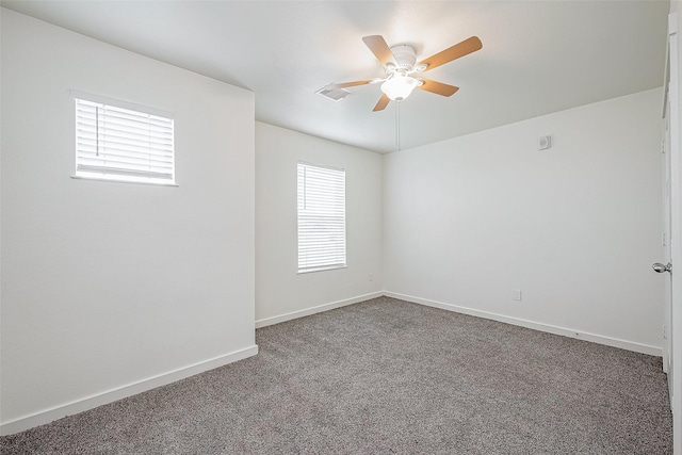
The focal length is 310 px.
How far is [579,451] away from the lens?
5.73 feet

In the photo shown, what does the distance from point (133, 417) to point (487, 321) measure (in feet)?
12.5

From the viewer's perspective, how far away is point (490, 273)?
4.14 m

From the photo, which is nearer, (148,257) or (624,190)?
(148,257)

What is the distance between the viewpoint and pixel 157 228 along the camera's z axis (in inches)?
96.7

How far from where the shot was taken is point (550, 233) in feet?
11.8

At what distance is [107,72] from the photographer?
7.31 ft

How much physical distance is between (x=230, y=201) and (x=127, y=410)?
172 centimetres

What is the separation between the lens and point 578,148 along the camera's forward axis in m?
3.39

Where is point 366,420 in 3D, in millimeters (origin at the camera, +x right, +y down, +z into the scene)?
(162, 1246, 2025)

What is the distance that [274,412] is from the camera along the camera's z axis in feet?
6.92

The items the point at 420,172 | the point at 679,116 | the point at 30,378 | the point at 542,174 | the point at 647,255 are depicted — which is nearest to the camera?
the point at 679,116

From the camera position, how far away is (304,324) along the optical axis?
13.0 feet

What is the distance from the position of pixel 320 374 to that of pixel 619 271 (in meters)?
3.14

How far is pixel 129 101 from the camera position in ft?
7.61

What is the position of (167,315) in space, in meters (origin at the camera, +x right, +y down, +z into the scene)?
(-1.38, 0.71, 2.51)

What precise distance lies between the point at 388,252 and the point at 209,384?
359cm

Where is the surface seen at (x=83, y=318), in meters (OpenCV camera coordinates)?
(-1.75, 0.62, 2.13)

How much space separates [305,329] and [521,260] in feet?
9.11

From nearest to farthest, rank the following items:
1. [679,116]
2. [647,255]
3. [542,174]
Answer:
[679,116] → [647,255] → [542,174]

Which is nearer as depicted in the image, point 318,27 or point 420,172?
point 318,27

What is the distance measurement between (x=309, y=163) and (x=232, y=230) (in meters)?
1.88

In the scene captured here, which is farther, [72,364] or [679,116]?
[72,364]
